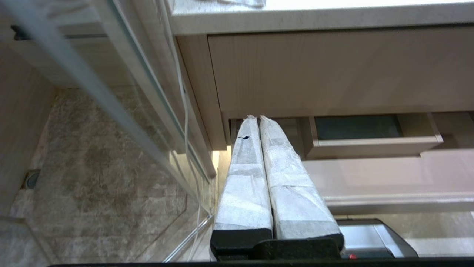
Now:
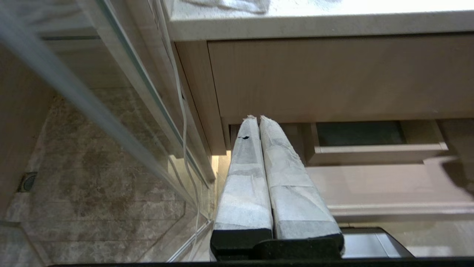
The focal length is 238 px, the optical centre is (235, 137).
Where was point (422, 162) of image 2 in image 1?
[419, 155]
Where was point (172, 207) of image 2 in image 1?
[173, 202]
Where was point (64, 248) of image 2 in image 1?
[68, 243]
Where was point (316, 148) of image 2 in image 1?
[314, 142]
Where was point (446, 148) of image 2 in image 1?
[441, 141]
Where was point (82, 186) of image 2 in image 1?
[84, 183]
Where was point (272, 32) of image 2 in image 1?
[270, 25]
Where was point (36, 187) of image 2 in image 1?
[39, 184]
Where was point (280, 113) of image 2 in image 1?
[279, 107]
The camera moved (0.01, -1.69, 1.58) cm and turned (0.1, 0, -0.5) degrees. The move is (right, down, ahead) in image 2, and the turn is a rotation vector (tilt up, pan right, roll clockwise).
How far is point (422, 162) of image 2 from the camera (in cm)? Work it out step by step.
Same point in image 1: (419, 155)
Lens distortion: small
Without the rotation = (419, 155) rotated by (-0.1, 0, 0.5) degrees = (419, 157)
Shift in y = 157 − 162 = -5 px, too small to triangulate
Depth ≈ 84.9 cm
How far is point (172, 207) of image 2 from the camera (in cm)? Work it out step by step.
Same point in image 1: (173, 202)
Lens distortion: small
Without the rotation = (173, 202) rotated by (-0.1, 0, 0.5) degrees = (172, 202)
Shift in y = 202 − 207 = -5 px, too small to triangulate
Depth ≈ 98.9 cm
